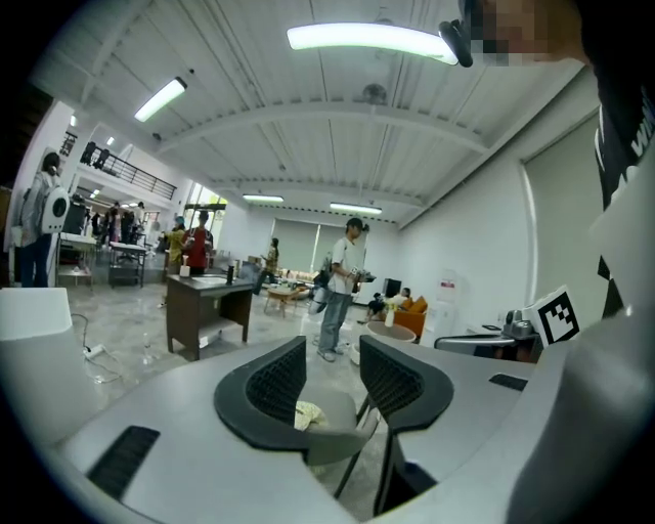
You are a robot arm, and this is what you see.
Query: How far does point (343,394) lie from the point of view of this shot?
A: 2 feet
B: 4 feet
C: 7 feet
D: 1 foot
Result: B
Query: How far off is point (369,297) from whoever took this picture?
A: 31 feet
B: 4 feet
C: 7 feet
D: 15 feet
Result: D
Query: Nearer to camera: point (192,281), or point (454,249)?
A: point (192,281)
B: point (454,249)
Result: A
